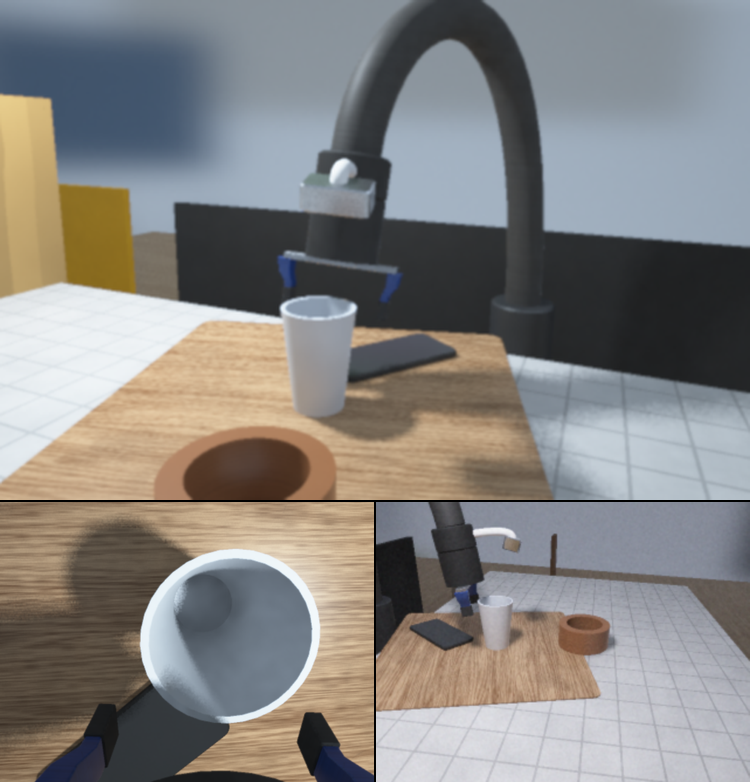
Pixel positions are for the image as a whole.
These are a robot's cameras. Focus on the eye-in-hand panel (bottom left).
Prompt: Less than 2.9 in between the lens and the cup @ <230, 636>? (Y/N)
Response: N

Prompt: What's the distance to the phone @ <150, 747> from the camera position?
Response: 21 cm

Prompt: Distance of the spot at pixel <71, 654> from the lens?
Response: 20 cm

